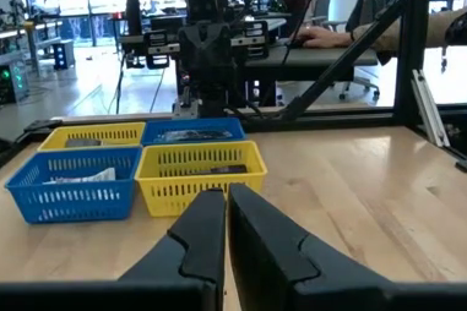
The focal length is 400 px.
1. Looking at this photo, what's the depth of the blue basket at [96, 201] in centimetres? Return JSON.
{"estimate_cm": 47.1}
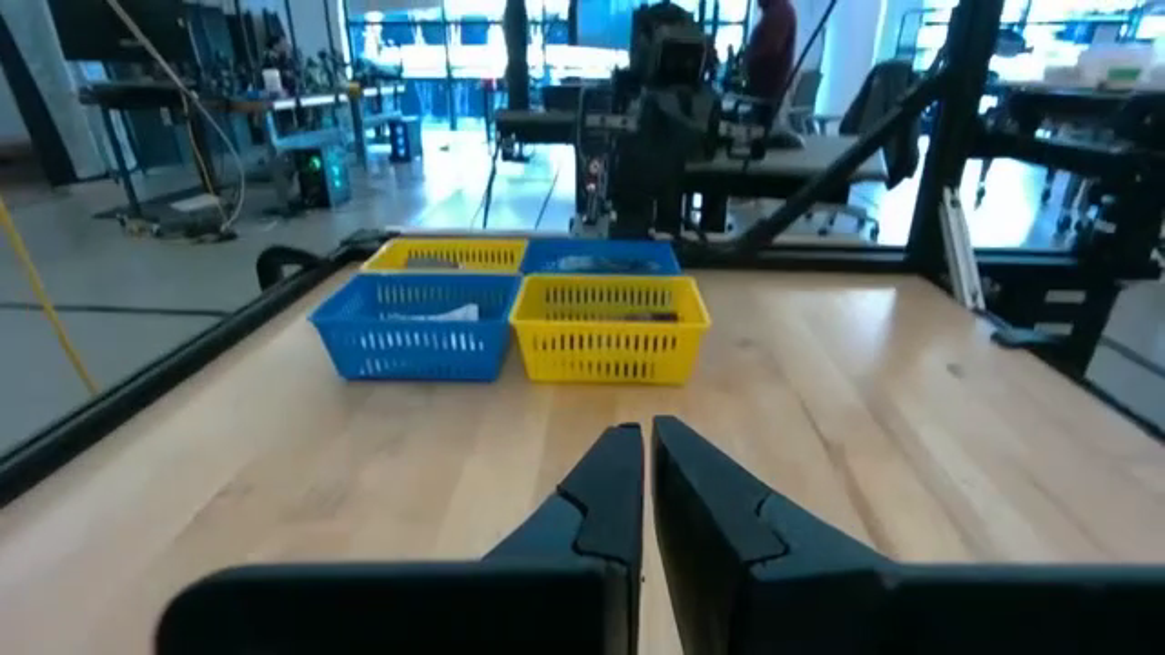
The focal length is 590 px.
2. Looking at this photo, what's the depth of the blue basket at [386, 346] in centimetres? Return JSON.
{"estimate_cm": 45.7}
